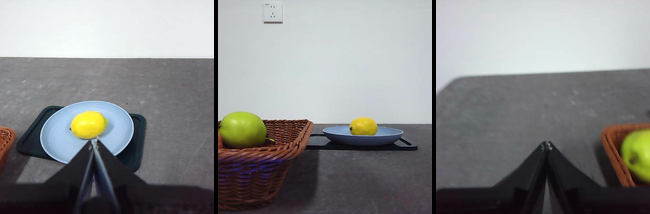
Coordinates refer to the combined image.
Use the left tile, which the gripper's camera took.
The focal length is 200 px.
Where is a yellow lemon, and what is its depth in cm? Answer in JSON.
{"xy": [88, 125], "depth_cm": 41.2}
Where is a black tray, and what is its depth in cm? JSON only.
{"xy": [32, 138], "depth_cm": 47.0}
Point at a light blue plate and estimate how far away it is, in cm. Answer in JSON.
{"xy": [120, 129], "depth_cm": 45.4}
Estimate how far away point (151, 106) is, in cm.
53.0
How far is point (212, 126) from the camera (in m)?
0.445
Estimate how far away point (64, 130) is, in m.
0.468
